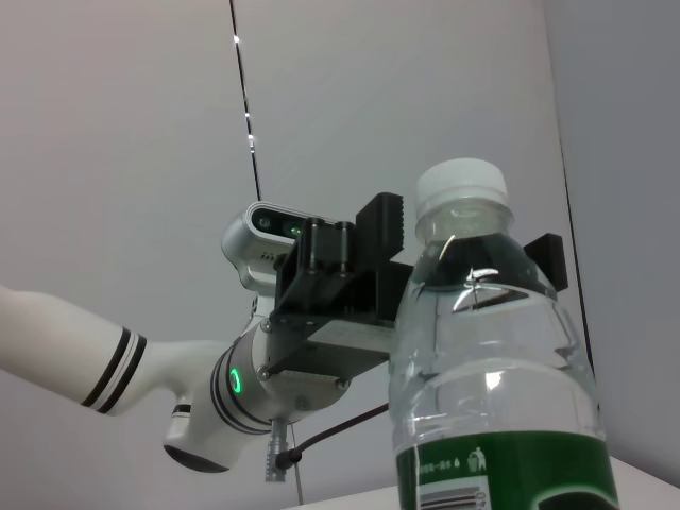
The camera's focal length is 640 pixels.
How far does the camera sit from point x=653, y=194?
roughly 68.8 cm

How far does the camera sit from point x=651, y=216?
roughly 69.4 cm

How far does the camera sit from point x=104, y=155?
roughly 73.3 cm

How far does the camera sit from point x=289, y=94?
roughly 77.0 cm

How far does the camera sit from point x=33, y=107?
roughly 71.9 cm

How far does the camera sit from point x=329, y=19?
roughly 77.8 cm

